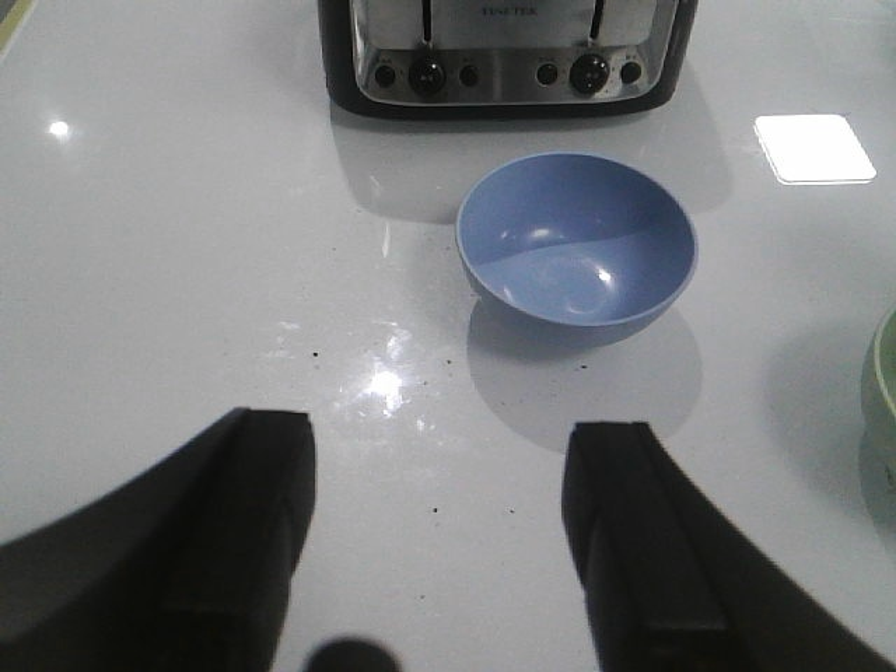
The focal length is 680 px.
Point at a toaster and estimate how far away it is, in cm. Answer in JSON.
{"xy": [406, 59], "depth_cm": 48.5}
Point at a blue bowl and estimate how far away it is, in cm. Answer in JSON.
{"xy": [574, 238], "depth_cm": 44.8}
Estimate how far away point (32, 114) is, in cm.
54.2
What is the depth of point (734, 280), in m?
0.440
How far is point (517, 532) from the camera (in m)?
0.338
